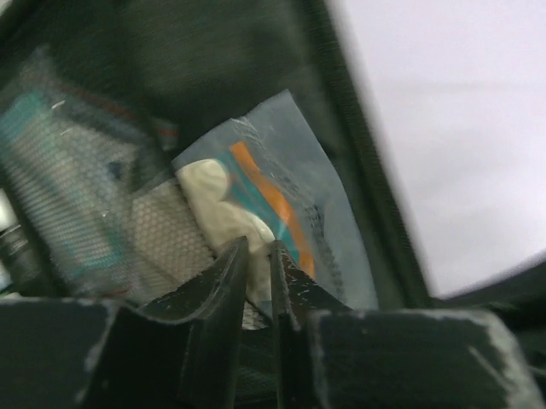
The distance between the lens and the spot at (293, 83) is 11.0 centimeters.
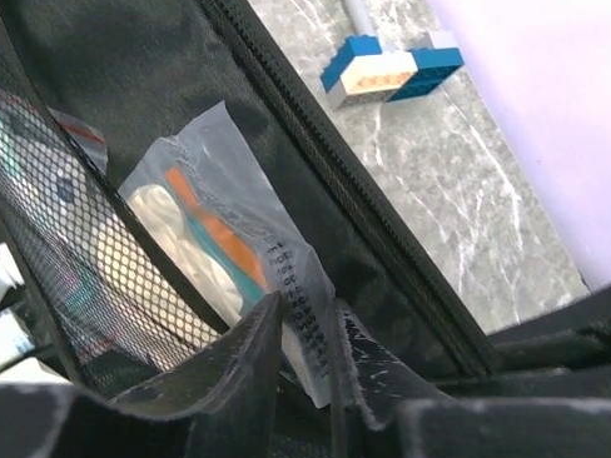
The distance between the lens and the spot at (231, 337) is 11.0 centimeters.
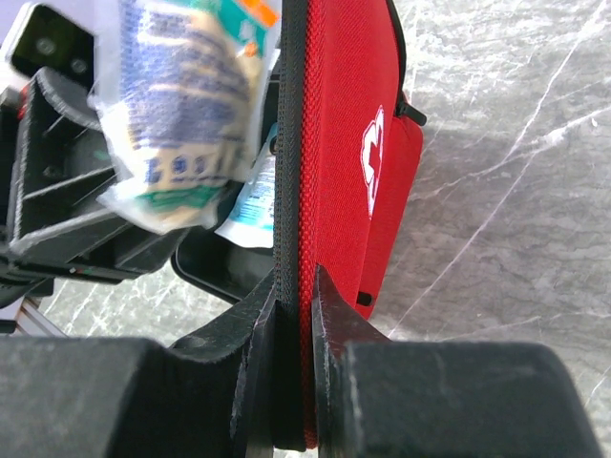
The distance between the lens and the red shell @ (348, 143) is 15.6 centimeters.
